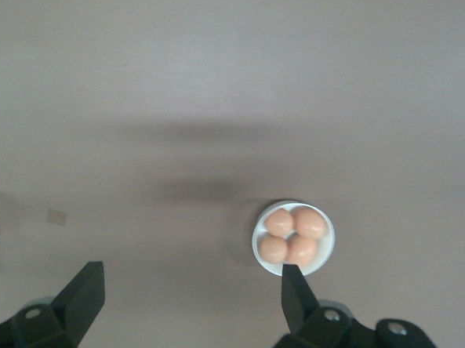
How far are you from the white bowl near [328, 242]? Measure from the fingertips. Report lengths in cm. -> 34.7
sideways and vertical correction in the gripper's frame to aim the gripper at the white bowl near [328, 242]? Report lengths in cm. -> right by 18.2; down by 9.6
